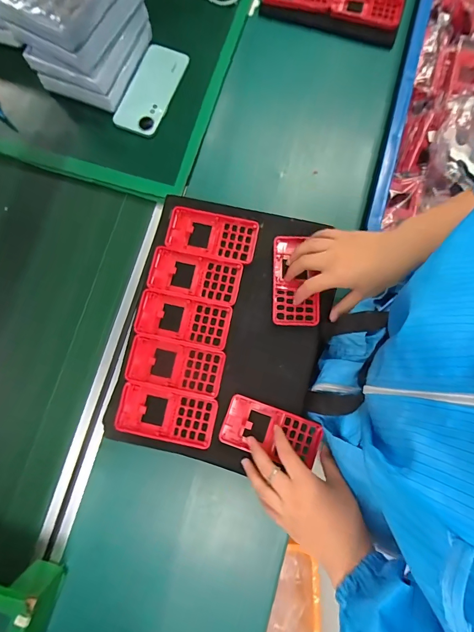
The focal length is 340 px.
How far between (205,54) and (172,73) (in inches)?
4.08

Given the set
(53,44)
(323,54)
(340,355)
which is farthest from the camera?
(323,54)

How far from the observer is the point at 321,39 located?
625 millimetres

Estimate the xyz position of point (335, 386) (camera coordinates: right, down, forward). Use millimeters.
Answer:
(112, 80, 390)

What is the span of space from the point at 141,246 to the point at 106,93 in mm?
242

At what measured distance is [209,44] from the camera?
62.3cm

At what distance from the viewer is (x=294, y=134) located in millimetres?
837

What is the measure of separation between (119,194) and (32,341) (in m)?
0.326

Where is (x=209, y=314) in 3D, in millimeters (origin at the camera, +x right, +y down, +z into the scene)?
(-38, -3, 470)

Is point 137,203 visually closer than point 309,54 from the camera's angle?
Yes

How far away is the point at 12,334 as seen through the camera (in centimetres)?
63.4

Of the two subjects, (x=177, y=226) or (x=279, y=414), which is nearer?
(x=279, y=414)

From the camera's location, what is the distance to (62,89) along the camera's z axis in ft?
1.836

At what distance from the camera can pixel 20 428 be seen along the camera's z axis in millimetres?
599

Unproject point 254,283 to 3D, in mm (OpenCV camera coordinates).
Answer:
(25, -46, 485)

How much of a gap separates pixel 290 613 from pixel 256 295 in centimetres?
80.4

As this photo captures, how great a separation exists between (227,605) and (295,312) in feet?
1.843

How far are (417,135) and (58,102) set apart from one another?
2.004ft

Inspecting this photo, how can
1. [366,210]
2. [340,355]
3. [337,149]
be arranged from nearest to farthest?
[340,355], [366,210], [337,149]

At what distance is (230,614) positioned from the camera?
617mm

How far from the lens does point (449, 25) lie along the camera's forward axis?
1.978 ft

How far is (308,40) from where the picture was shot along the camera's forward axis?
0.630m

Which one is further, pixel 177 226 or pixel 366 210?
pixel 366 210
